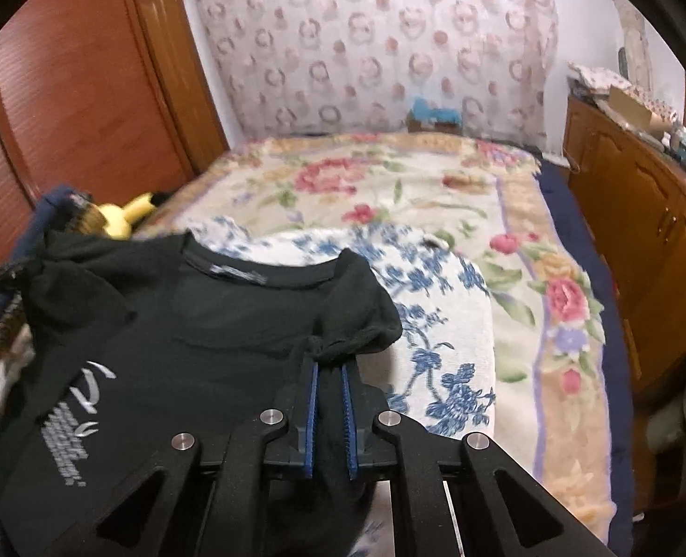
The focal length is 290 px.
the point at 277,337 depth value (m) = 0.18
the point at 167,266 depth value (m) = 0.25
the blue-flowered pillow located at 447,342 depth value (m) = 0.17
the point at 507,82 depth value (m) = 1.20
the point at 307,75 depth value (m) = 1.55
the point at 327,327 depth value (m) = 0.15
